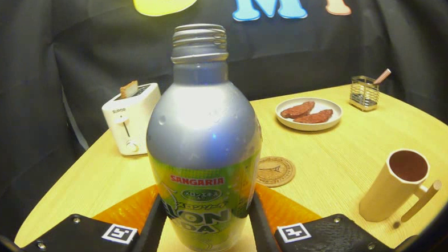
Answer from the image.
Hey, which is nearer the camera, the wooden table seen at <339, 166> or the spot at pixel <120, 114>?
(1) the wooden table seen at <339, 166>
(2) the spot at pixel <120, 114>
1
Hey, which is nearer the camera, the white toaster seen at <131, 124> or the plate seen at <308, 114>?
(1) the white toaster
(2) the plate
1
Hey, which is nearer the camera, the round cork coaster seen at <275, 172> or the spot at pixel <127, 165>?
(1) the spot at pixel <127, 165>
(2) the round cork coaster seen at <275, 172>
2
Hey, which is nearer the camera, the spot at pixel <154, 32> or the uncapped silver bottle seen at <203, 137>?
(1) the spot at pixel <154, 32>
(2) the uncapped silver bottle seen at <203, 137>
2
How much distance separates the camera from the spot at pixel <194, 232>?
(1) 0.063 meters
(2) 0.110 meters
2
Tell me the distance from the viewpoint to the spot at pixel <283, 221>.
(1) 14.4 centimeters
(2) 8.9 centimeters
2
